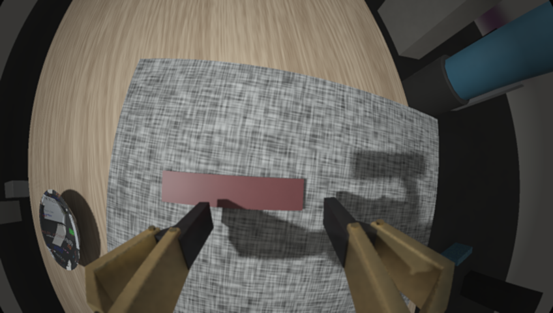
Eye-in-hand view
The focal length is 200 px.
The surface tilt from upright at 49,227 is 47°.
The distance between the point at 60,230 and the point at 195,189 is 8.8 inches.
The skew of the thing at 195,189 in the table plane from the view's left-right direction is 3°.
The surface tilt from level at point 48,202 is 45°.
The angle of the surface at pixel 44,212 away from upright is 46°.
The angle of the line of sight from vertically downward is 9°.
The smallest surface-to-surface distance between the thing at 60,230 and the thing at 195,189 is 4.6 inches.
